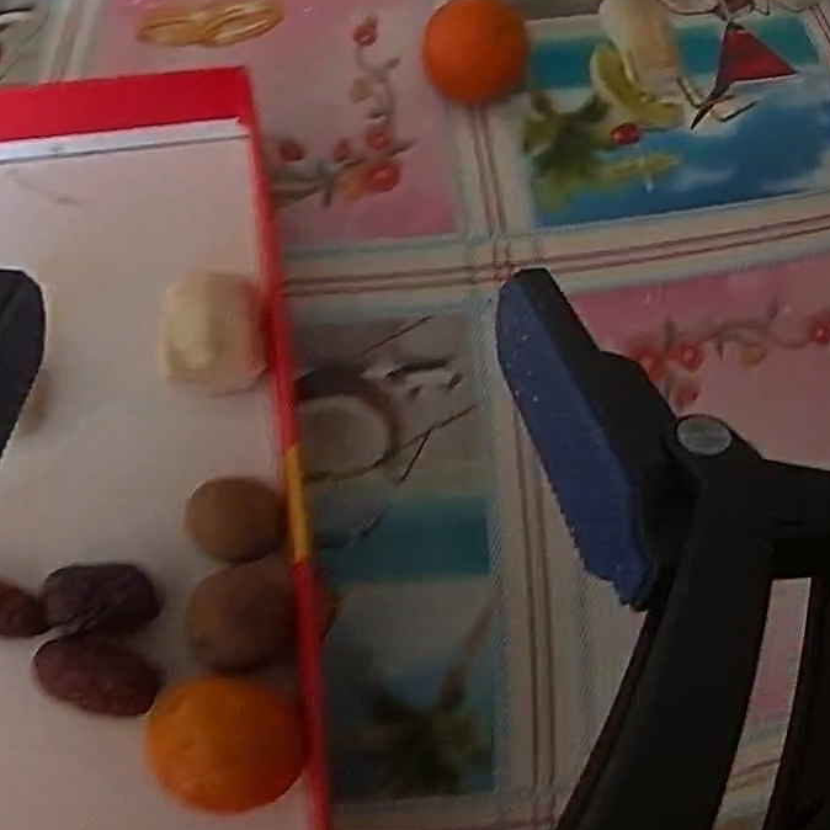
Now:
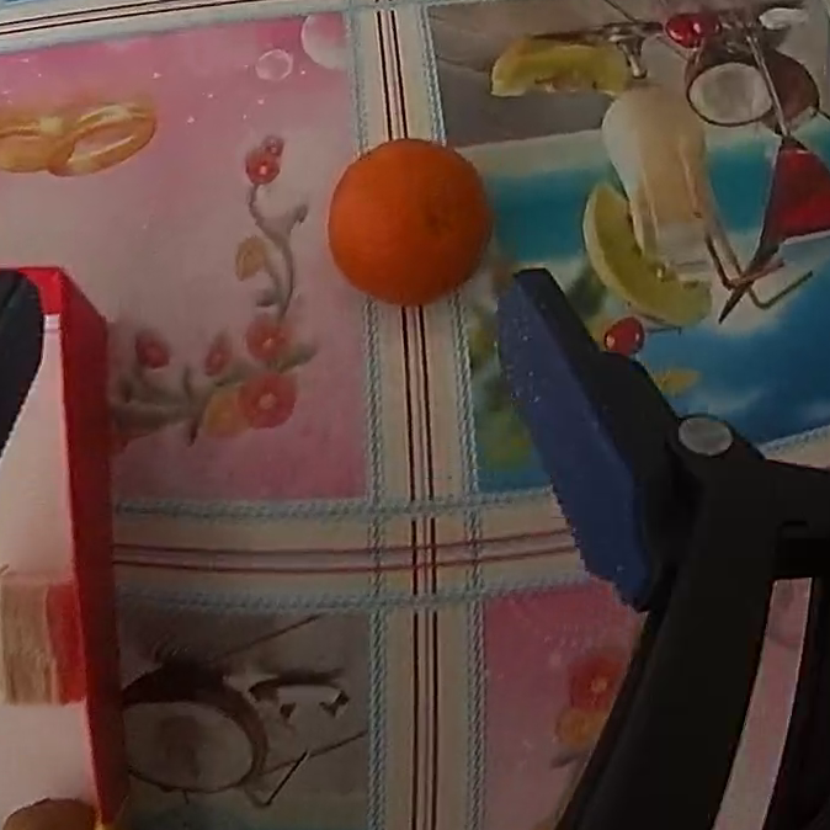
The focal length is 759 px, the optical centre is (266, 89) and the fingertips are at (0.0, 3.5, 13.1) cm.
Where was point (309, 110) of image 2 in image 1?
[394, 1]
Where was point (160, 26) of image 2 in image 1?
out of view
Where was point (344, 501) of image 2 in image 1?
[443, 236]
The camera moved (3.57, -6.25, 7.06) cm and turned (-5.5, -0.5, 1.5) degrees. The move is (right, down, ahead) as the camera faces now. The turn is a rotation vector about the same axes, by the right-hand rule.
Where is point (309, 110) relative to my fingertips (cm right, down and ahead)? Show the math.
Same point in image 1: (394, 1)
Lens distortion: small
With the camera's turn undone = (394, 1) rotated by (5.5, 0.5, -1.5) degrees = (400, -78)
Shift in y = -78 - 110 = -188 px
Pixels from centre = -78 - 89 = -167 px
Depth = (focal length * move down - pixels from centre * move ahead) / shift = (759 * (-6.25) - (-167) * 7.06) / (-188) = (-4743.75 - (-1179.02)) / (-188) = -3564.73 / (-188) = 19.0 cm
Right of the camera = (x - centre x) * depth / focal length = (309 - 266) * 19.0 / 759 = 1.1 cm
Down from the camera = (y - centre y) * depth / focal length = (110 - 89) * 19.0 / 759 = 0.5 cm
From the fingertips = (right, down, depth) - fingertips = (1.1, 0.5, 19.0) - (0.0, 3.5, 13.1) = (1.1, -3.0, 5.9) cm
If I closed now, would that point be between the fingertips? no
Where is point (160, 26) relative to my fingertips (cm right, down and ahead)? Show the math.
Same point in image 1: out of view, so can't triangulate
Depth: about 21.5 cm
Right of the camera = (x - centre x) * depth / focal length = (160 - 266) * 21.5 / 759 = -3.0 cm
Down from the camera = (y - centre y) * depth / focal length = (26 - 89) * 21.5 / 759 = -1.8 cm
From the fingertips = (right, down, depth) - fingertips = (-3.0, -1.8, 21.5) - (0.0, 3.5, 13.1) = (-3.0, -5.3, 8.4) cm
If I closed now, would that point be between the fingertips? no
